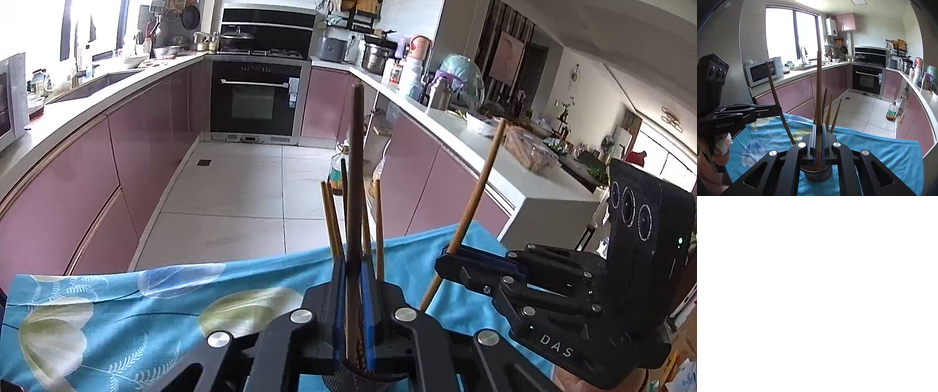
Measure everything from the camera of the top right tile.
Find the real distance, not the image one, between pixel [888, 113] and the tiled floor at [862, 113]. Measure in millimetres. Somewhere around 502 millimetres.
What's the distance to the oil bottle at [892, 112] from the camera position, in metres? I'd estimate 1.184 metres.
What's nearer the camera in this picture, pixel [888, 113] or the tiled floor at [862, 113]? The closer one is pixel [888, 113].
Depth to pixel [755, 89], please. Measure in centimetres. Approximately 72.0 centimetres.
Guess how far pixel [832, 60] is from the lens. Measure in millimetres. Maybe 2074 millimetres.
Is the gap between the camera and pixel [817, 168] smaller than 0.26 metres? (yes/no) yes
